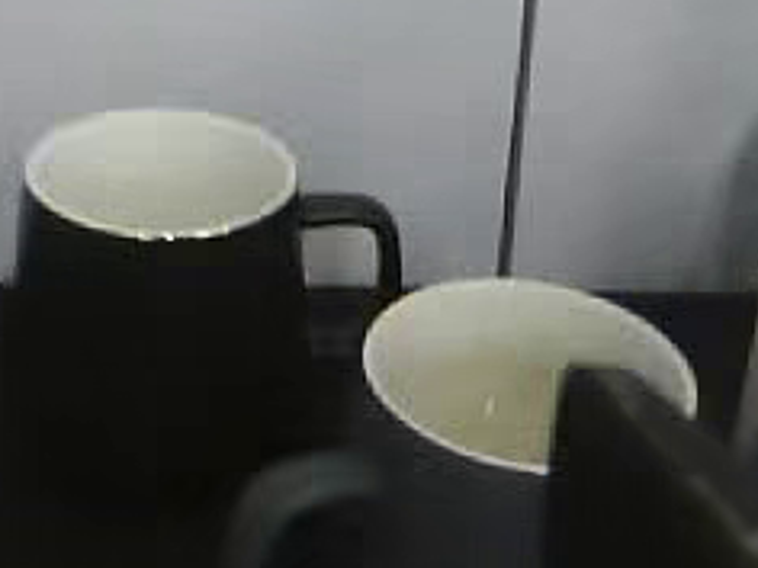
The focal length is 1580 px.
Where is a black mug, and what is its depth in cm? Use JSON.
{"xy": [162, 287], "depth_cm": 42.7}
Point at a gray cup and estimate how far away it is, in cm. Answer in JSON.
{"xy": [448, 463], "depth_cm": 34.1}
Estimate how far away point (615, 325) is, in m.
0.392
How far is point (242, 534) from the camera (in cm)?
36.2
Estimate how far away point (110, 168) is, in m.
0.491
